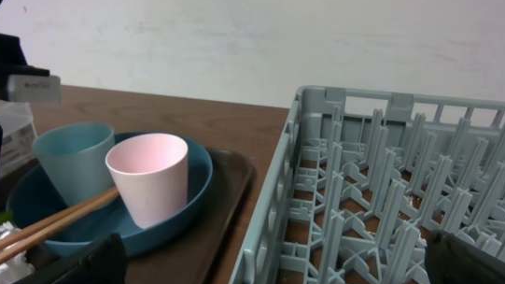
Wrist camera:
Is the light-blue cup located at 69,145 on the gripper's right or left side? Left, as far as I can tell.
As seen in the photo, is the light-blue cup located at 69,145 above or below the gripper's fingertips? The light-blue cup located at 69,145 appears above the gripper's fingertips in the photo.
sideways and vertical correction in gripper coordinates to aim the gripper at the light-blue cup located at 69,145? The gripper should go 22.4cm to the left and 6.6cm down.
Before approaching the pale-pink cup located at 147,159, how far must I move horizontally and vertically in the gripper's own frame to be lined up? To center the pale-pink cup located at 147,159 on the tool axis, the gripper moves 13.1cm to the left and 7.5cm down.
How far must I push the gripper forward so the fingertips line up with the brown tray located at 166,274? Something like 13.5cm.
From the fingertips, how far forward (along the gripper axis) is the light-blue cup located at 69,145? 23.2cm in the pointing direction.
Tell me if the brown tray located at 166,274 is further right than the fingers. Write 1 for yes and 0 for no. 0
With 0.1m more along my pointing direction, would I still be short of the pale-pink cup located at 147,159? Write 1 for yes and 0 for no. 1
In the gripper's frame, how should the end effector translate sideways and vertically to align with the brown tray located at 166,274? The alignment correction needed for the brown tray located at 166,274 in the tool frame is 9.6cm to the left and 15.4cm down.
